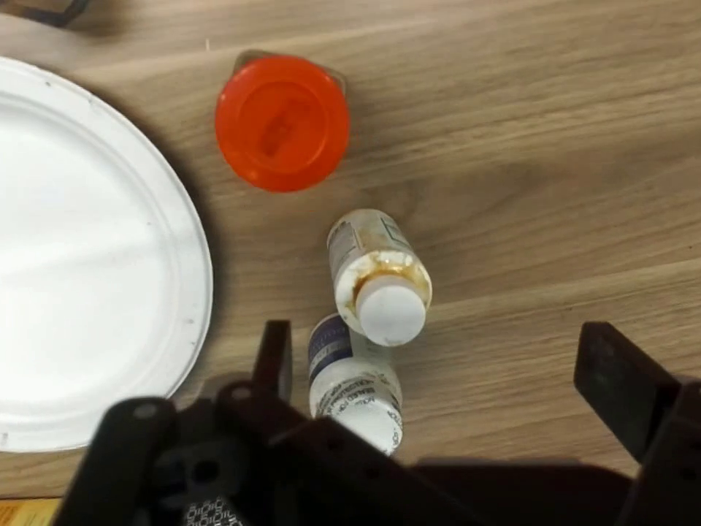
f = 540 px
From the stained white bottle at column 377, row 251 to the purple-labelled white bottle at column 354, row 365 it is 61 mm.
Between point column 249, row 209 and the stained white bottle at column 377, row 251, the one that comes first in depth is the stained white bottle at column 377, row 251.
From the lens, the purple-labelled white bottle at column 354, row 365 is about 251 mm away.
From the viewpoint of this photo, point column 339, row 220 is 287 mm away.
Comparing point column 645, row 483 and point column 426, row 296, the smaller distance from the camera belongs to point column 645, row 483.
Taking depth into account, point column 426, row 296 and point column 339, row 220 are 83 mm apart.
The distance from the camera to point column 647, row 97 is 285 mm.
Measured in 3D, the distance from point column 249, row 209 to point column 645, row 483 is 237 mm.
